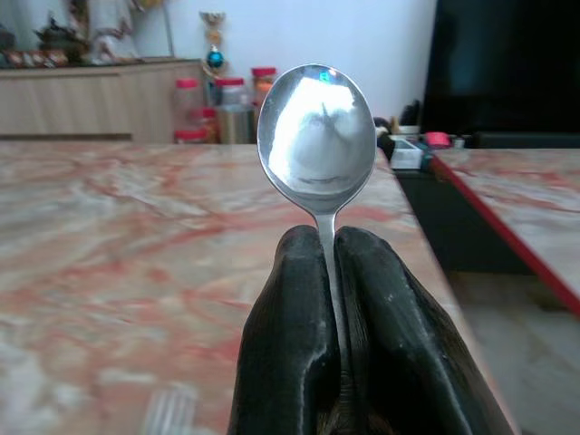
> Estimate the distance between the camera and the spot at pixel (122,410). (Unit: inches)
8.3
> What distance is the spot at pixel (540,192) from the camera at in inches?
20.0
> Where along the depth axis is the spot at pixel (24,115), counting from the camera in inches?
38.2
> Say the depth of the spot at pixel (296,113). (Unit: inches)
4.9
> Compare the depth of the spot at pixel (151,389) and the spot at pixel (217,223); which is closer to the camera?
spot at pixel (151,389)
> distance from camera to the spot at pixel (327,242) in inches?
4.1
